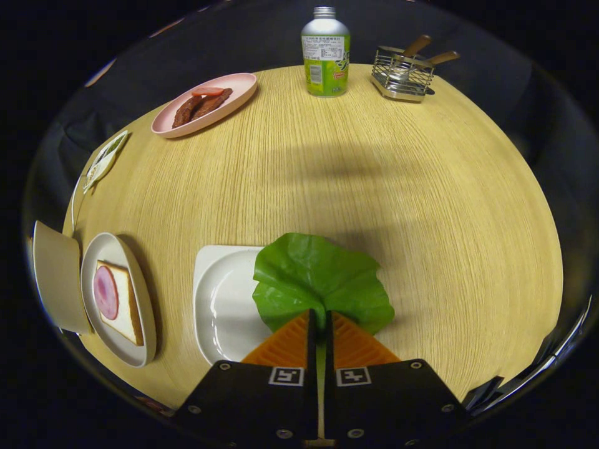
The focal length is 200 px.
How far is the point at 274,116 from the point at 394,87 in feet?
0.570

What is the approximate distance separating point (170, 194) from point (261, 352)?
8.94 inches

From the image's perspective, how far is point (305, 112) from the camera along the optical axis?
0.750ft

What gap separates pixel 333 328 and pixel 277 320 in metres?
0.048

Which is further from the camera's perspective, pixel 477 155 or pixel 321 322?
pixel 477 155

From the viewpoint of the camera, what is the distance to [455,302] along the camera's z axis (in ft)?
0.416

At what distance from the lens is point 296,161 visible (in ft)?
0.654

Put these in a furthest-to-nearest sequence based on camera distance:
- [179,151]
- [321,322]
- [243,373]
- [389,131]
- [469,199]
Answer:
[179,151] > [389,131] > [469,199] > [321,322] > [243,373]

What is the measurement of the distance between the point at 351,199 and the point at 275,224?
0.234 feet

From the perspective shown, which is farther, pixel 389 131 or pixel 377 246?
pixel 389 131

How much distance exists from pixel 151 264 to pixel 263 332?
156 mm

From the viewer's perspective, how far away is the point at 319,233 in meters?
0.169

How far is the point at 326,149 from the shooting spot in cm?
19.9

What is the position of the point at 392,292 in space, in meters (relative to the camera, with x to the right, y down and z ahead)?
(0.073, 0.062, 0.142)

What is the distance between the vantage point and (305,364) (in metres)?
0.074

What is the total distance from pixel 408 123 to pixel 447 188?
0.113m

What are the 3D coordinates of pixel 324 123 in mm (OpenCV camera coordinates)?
(26, -138, 215)

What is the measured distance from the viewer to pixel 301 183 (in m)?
0.189

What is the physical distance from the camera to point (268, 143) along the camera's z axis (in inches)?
8.49

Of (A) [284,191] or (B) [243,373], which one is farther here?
(A) [284,191]

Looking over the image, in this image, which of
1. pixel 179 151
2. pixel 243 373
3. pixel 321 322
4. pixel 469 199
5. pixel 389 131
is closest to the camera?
pixel 243 373

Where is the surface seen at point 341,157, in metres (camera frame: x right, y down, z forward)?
(0.041, -0.078, 0.192)

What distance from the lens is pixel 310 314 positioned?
0.128 m
